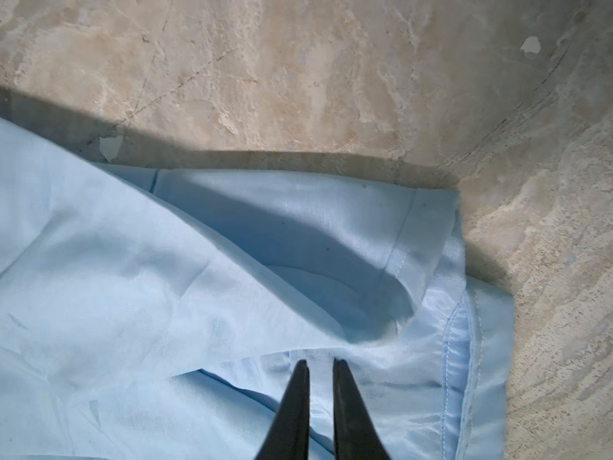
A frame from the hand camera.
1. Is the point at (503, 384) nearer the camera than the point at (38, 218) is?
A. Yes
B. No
A. Yes
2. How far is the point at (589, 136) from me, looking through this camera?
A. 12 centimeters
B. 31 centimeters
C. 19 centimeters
A. 12 centimeters
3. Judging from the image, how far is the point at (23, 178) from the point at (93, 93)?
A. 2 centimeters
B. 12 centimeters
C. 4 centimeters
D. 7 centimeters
D. 7 centimeters
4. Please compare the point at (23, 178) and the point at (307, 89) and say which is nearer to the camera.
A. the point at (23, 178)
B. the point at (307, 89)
B. the point at (307, 89)
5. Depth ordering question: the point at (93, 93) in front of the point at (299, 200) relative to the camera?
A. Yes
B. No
B. No
